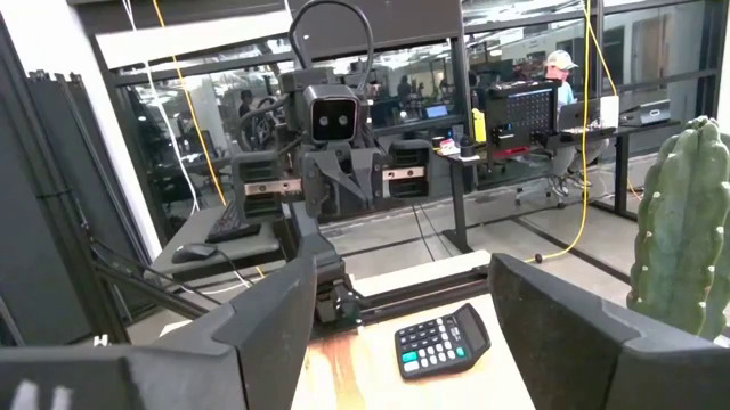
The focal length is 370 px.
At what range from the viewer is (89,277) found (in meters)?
0.589

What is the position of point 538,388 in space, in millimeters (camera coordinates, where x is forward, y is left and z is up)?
(80, -36, -40)

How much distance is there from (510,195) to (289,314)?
4186 mm

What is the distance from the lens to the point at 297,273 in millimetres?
89

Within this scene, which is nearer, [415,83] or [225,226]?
[225,226]

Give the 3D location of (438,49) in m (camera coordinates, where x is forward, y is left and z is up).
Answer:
(3.500, -0.631, 1.480)

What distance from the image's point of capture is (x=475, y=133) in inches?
107.72

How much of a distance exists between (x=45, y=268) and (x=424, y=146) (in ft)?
10.116

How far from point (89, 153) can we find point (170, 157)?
68.0 cm

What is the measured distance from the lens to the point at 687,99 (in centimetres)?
407.1

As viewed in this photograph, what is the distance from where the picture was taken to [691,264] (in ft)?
0.991

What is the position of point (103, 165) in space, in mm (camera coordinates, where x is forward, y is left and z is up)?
(2968, 2192, 317)

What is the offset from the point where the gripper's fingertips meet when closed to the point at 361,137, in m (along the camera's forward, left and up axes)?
(0.269, 0.022, 0.088)

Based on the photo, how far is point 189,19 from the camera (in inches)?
122.63

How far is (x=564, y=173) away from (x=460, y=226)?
109.0 cm

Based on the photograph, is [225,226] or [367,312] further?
[225,226]

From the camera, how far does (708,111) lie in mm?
4143

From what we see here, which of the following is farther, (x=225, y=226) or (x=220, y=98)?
(x=220, y=98)

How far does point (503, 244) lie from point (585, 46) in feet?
7.130

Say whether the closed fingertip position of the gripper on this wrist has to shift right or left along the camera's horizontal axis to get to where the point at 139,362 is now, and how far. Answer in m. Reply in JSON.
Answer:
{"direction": "left", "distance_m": 0.034}

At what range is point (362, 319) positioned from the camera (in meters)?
0.721

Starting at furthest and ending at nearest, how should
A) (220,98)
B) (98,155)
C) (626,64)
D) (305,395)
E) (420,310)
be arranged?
(626,64) → (220,98) → (98,155) → (420,310) → (305,395)

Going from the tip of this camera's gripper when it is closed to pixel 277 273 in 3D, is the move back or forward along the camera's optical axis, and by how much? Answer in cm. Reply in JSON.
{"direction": "back", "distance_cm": 1.9}

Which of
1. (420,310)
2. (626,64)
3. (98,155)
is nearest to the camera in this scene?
(420,310)

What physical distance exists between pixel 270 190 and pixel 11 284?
2963 millimetres

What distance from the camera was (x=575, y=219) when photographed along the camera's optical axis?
3205mm

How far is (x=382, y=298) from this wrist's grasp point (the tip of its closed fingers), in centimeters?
68.8
